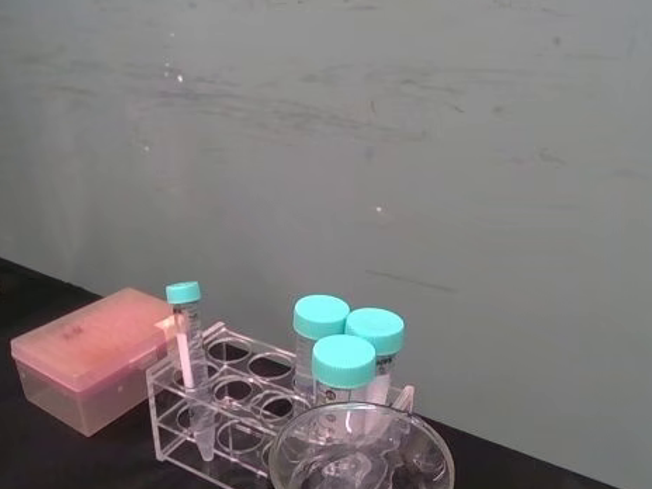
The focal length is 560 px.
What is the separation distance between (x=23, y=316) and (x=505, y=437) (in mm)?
592

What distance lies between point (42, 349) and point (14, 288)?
0.234m

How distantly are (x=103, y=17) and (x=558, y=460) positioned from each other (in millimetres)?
878

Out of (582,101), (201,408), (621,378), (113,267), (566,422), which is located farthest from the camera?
(113,267)

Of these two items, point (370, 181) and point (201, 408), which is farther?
point (370, 181)

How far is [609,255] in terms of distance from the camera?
58.7cm

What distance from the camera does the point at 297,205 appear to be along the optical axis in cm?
75.8

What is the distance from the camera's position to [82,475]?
1.176 ft

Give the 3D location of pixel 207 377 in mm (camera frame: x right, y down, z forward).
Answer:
(-78, 87, 358)

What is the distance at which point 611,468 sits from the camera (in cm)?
66.0

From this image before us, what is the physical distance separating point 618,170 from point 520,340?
0.739ft

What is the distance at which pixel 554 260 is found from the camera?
615mm

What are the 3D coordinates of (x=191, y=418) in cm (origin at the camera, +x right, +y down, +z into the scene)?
(-8.9, 11.5, 36.0)

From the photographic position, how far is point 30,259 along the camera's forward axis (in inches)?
44.62

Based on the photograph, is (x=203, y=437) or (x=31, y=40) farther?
(x=31, y=40)

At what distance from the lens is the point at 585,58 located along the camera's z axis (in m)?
0.538

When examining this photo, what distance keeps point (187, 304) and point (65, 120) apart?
730 millimetres

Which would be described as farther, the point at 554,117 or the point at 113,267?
the point at 113,267

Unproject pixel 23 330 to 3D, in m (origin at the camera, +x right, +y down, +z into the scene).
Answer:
(-0.290, 0.083, 0.516)

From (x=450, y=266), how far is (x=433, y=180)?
107mm

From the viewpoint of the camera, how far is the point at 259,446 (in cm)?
34.5

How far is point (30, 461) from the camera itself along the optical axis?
1.202 ft

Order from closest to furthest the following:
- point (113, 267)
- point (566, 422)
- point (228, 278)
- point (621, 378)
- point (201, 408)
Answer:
point (201, 408)
point (621, 378)
point (566, 422)
point (228, 278)
point (113, 267)
